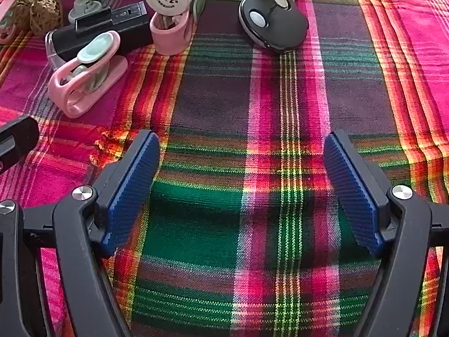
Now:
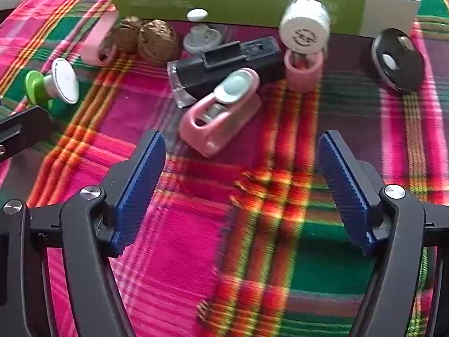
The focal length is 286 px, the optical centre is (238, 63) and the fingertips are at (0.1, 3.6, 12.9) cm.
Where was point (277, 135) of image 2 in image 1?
[138, 96]
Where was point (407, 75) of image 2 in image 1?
[278, 33]
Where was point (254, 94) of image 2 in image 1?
[117, 56]
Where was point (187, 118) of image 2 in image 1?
[52, 80]
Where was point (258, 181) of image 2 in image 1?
[115, 141]
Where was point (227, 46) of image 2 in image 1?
[99, 12]
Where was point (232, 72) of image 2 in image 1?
[97, 35]
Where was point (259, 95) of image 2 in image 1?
[126, 59]
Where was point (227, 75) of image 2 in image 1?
[93, 38]
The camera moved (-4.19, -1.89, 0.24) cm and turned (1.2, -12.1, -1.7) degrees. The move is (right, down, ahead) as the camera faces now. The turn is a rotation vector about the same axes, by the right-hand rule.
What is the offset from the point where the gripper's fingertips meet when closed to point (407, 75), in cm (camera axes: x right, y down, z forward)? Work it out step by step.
In image 1: (278, 33)
Lens distortion: too large to triangulate
Depth by eye: about 14.2 cm
Right of the camera: about 9.5 cm
Down from the camera: about 0.7 cm
Offset = (right, down, depth) - fingertips = (9.5, 0.7, 14.2) - (0.1, 3.6, 12.9) = (9.4, -2.9, 1.3) cm
Between the fingers? no
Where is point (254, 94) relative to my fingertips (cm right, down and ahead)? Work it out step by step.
In image 1: (117, 56)
Lens distortion: too large to triangulate
Depth by eye: about 15.8 cm
Right of the camera = (x - centre x) * depth / focal length = (254 - 238) * 15.8 / 286 = 0.9 cm
Down from the camera = (y - centre y) * depth / focal length = (94 - 63) * 15.8 / 286 = 1.7 cm
Offset = (right, down, depth) - fingertips = (0.9, 1.7, 15.8) - (0.1, 3.6, 12.9) = (0.8, -1.9, 2.9) cm
Between the fingers? no
